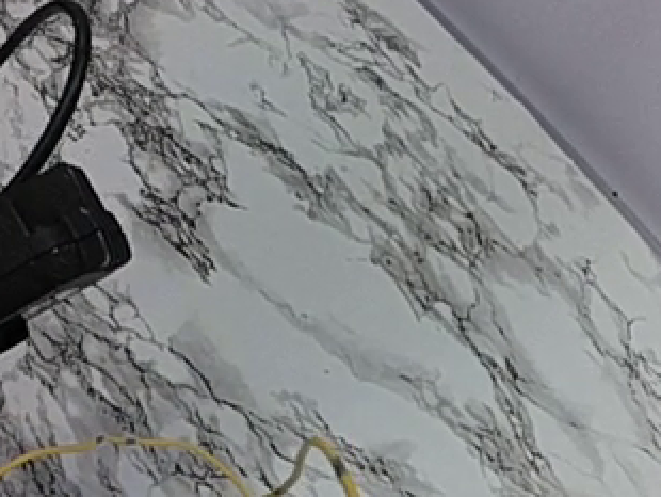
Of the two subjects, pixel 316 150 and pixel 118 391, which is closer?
pixel 118 391

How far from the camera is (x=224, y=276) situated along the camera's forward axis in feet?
1.28

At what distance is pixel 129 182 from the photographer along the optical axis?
40.9 cm

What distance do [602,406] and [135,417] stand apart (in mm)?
268

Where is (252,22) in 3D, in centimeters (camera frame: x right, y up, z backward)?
(-6.1, 17.1, -54.0)

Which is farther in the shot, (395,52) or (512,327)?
(395,52)

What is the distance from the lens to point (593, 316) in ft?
1.50

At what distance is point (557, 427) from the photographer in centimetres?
39.4

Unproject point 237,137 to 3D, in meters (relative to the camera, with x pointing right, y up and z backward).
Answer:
(-0.059, 0.070, -0.459)

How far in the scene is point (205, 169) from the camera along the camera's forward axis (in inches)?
17.05

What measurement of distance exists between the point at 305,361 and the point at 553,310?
0.564 feet

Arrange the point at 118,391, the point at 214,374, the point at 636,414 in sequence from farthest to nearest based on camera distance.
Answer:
the point at 636,414, the point at 214,374, the point at 118,391

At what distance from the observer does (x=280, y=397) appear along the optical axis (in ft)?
1.17

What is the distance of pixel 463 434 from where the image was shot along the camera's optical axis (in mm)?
375

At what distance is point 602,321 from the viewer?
1.496 ft

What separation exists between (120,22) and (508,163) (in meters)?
0.30

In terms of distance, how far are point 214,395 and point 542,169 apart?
1.035 feet

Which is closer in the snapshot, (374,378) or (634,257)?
(374,378)

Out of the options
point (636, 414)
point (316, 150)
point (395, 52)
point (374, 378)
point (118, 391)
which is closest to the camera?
point (118, 391)

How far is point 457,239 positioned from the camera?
461 mm

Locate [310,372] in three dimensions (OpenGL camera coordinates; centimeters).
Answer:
(-1.1, -6.3, -37.1)

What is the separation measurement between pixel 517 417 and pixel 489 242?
125mm
